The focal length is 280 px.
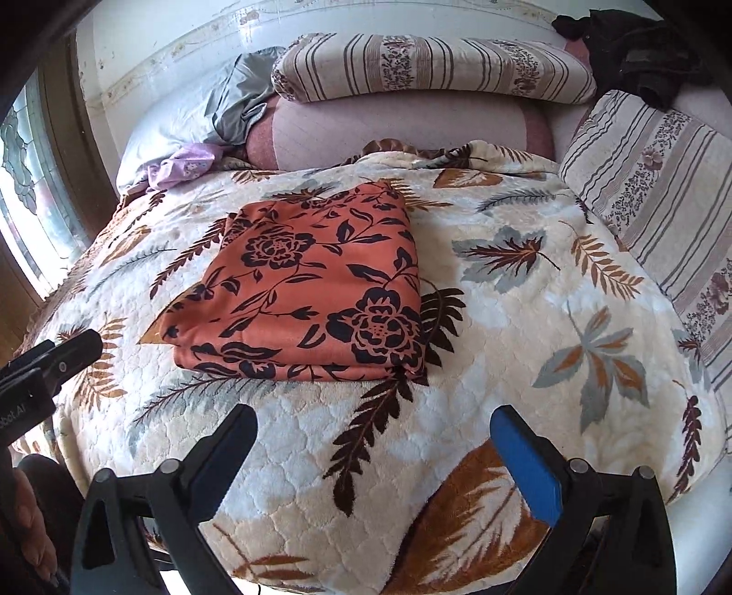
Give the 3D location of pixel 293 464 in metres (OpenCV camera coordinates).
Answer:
(-0.058, 0.105, 0.184)

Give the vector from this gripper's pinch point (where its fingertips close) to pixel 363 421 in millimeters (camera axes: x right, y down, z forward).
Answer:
(-8, 40, 79)

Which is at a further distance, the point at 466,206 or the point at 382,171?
the point at 382,171

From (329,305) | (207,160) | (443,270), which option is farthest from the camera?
(207,160)

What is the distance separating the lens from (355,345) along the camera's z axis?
208 mm

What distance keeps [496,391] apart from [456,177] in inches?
17.85

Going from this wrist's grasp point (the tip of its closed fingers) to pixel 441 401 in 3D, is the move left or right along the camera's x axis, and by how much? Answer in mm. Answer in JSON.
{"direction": "right", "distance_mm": 55}

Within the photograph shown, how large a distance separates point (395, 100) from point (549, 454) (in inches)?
27.20

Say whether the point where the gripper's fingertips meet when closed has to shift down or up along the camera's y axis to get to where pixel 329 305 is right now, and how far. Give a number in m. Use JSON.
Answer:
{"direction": "up", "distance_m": 0.049}

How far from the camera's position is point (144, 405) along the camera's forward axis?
0.21 m

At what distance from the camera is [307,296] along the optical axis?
0.24 metres

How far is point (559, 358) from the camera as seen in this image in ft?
0.76

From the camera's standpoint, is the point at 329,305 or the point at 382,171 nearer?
the point at 329,305

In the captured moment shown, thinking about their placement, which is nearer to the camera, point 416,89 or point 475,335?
point 475,335

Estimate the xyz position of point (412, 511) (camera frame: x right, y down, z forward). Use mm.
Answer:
(29, 131, 163)

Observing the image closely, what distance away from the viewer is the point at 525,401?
209 millimetres

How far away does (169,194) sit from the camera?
1.820 feet

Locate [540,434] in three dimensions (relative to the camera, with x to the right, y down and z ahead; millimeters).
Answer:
(138, 92, 187)

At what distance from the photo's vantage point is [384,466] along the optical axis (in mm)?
185

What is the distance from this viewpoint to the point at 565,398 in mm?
203

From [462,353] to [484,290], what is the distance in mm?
93

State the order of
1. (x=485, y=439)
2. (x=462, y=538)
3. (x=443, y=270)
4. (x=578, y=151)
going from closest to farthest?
(x=462, y=538) → (x=485, y=439) → (x=443, y=270) → (x=578, y=151)

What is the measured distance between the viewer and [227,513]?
0.16m

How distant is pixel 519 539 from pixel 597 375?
0.568 ft

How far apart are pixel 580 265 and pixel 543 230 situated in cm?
8.5

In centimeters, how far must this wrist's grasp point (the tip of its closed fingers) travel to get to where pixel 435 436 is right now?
9.7

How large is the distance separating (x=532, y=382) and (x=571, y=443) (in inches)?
2.69
